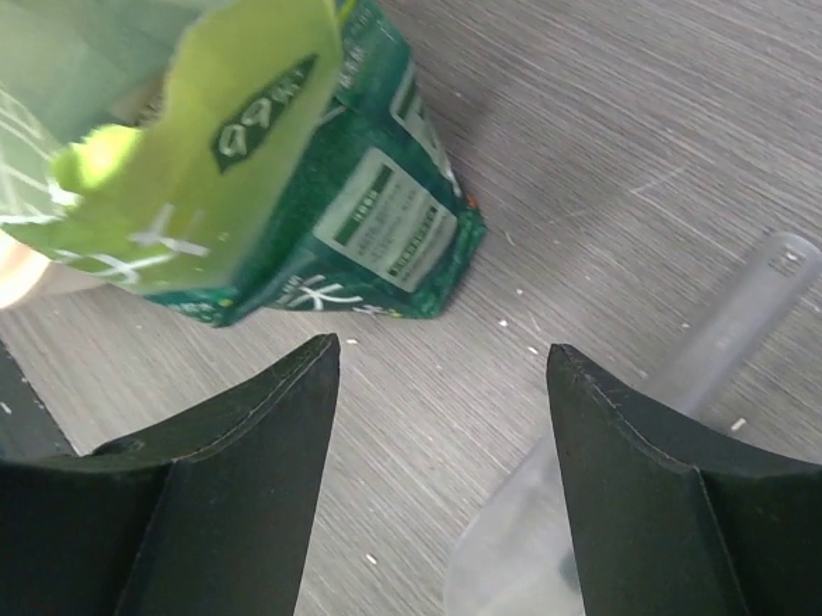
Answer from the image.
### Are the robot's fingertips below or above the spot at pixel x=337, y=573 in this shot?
above

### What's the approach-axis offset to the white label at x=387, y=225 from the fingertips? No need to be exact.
approximately 9 centimeters

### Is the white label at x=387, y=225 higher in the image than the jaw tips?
yes

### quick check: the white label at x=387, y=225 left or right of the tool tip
left

